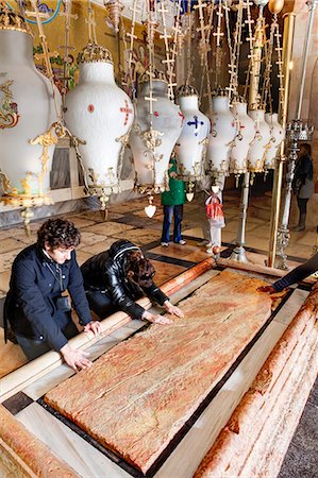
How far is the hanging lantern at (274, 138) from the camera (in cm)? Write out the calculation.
Edges: (274, 112), (273, 168)
Real size ≈ 39.5 cm
Size in pixels = √((274 − 273)² + (168 − 112)²) = 56 px
Focal length ≈ 350 px
Depth = focal length × real size / size in pixels = 350 × 39.5 / 56 = 246.9 cm
